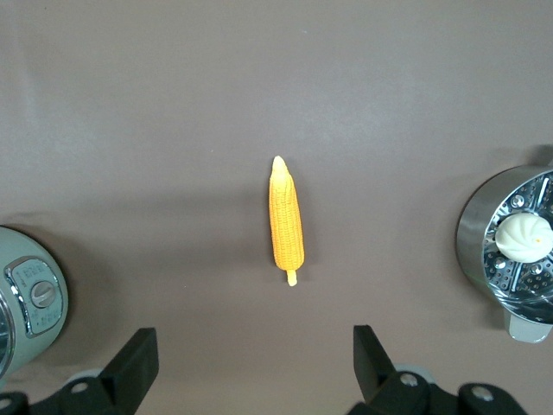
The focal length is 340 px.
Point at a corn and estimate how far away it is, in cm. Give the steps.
Position in the image: (287, 233)
Edges: (278, 156), (292, 285)
Size in pixels = sqrt((292 - 278)**2 + (285 - 156)**2) = 130 px
Real size ~ 21.0 cm
Depth = focal length * real size / size in pixels = 340 * 21.0 / 130 = 54.9 cm
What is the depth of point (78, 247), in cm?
57.6
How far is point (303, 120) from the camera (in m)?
0.527
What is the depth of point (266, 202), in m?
0.552
